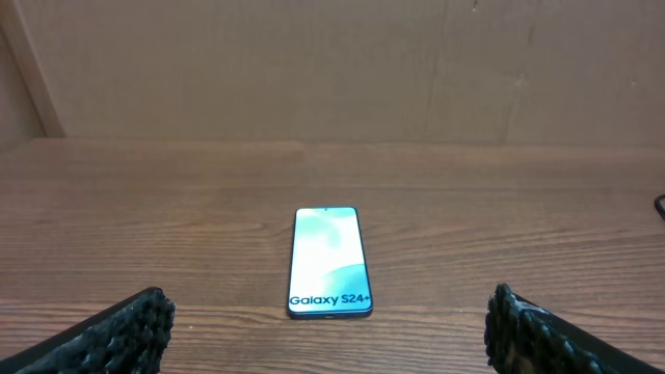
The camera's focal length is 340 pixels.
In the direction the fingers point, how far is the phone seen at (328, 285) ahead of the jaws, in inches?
approximately 6.6 inches
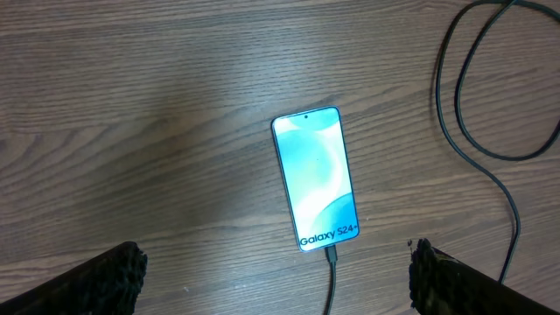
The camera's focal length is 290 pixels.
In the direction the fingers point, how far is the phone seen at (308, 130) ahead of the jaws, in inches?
approximately 8.5 inches
